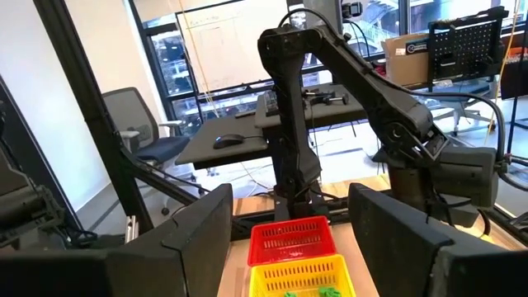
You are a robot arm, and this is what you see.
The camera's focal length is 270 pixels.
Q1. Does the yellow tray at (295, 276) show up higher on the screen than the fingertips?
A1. No.

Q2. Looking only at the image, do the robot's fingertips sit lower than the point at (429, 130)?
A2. Yes.

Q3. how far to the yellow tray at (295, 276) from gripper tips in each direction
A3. The arm brings its fingertips to the yellow tray at (295, 276) by translating the gripper 3.4 centimetres right, 30.4 centimetres down and 24.7 centimetres forward.

